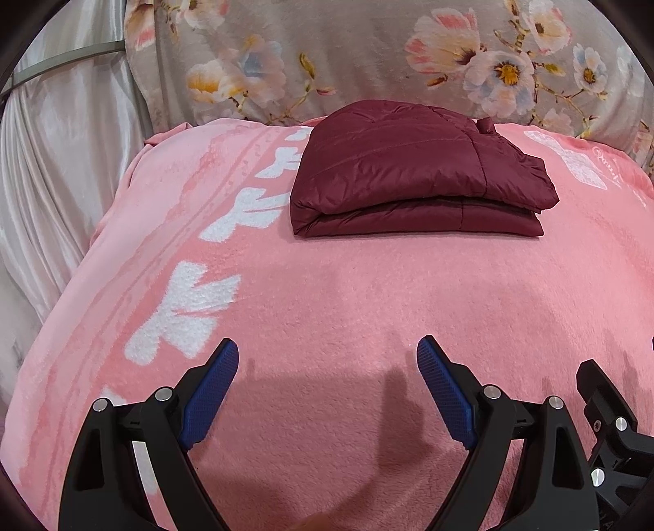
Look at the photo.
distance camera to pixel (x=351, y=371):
13.5 centimeters
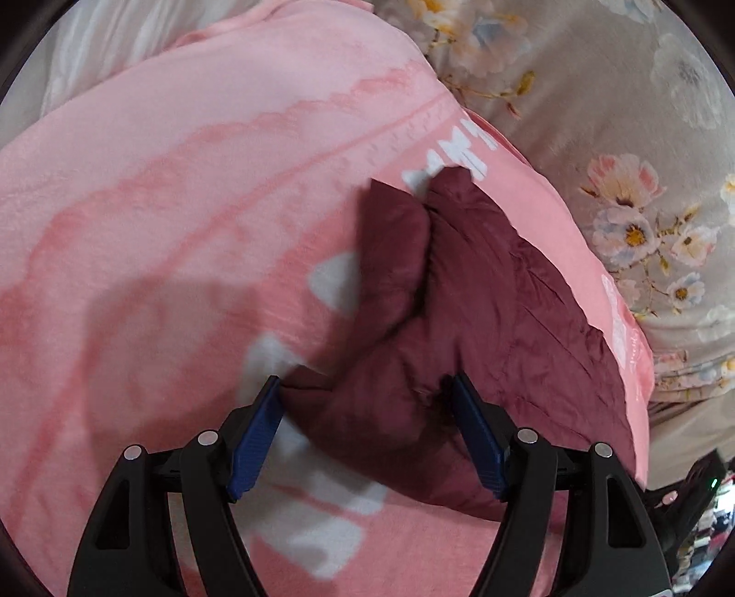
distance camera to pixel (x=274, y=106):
21.8 centimeters
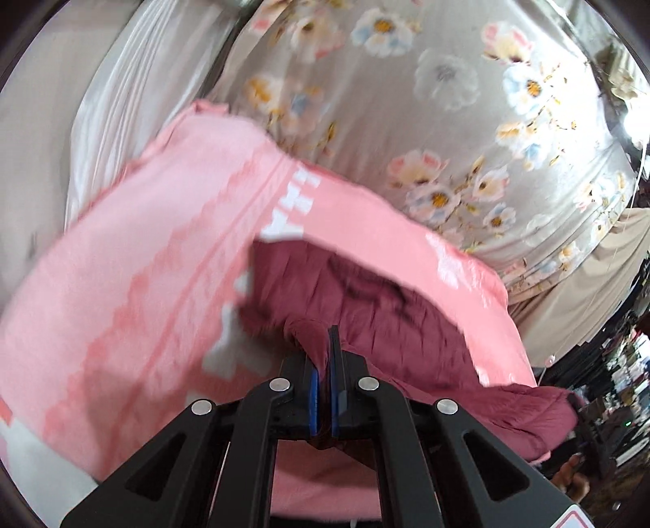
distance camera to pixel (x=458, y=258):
101.4 centimeters
